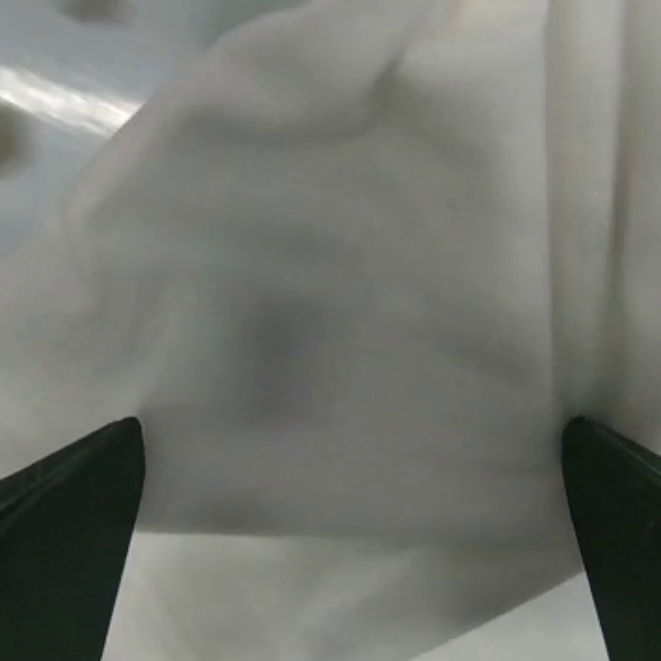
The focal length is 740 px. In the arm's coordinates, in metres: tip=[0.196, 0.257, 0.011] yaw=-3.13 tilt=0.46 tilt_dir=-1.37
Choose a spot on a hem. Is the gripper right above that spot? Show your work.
Hem: pixel (354, 531)
Going straight down, the gripper lands at: (352, 439)
Error right in the picture ≈ 0.001 m
Error up in the picture ≈ -0.025 m
Picture right, in the arm's axes = (cos(yaw), sin(yaw)) = (cos(-3.13), sin(-3.13)) = (-1.000, -0.012)
Picture up, in the arm's axes = (-sin(yaw), cos(yaw)) = (0.012, -1.000)
Move = error right · picture right + error up · picture up = 0.001 · (-1.000, -0.012) + (-0.025) · (0.012, -1.000) = (-0.001, 0.025) m
Goal = tip + move = (0.196, 0.257) + (-0.001, 0.025) = (0.195, 0.282) m
Distance to move = √((-0.001)² + 0.025²) = 0.025 m
Lined up (within 0.02 m)? 0.025 ≥ 0.02, so no
